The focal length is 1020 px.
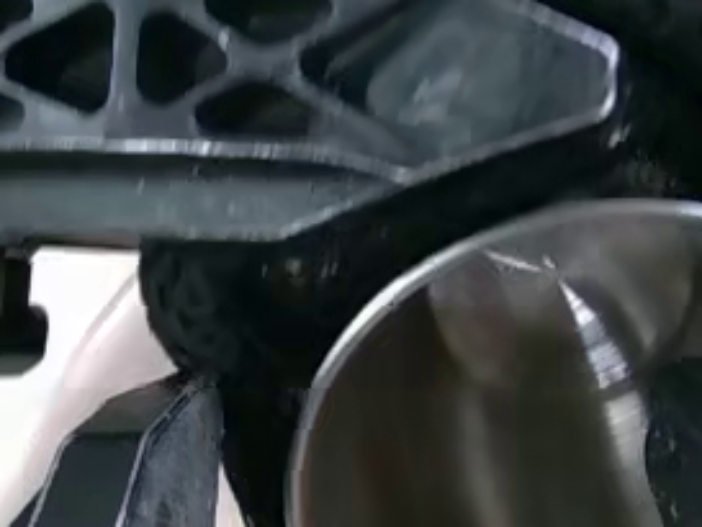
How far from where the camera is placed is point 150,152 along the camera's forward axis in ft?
0.265

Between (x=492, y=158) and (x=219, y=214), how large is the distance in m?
0.022

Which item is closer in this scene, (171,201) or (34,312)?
(171,201)

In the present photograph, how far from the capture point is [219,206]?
0.082m

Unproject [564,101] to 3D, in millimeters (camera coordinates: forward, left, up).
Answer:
(78, -16, 12)

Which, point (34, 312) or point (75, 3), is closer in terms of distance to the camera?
point (75, 3)

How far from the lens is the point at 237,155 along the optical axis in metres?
0.079

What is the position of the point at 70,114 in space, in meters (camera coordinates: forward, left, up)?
(0.084, 0.023, 0.012)

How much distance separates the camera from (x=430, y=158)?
7.9cm

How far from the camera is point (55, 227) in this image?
89mm

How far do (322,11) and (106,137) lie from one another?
0.065ft

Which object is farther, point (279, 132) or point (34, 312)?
point (34, 312)

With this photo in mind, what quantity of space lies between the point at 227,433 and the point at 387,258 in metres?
0.025

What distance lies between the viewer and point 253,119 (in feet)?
0.269

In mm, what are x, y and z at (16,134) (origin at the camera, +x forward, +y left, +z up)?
(84, 28, 11)

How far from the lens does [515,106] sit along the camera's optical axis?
0.259 ft

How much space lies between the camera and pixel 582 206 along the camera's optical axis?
0.088 metres

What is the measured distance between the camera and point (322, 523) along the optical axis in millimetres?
96

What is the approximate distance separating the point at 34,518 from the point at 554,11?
0.055 meters
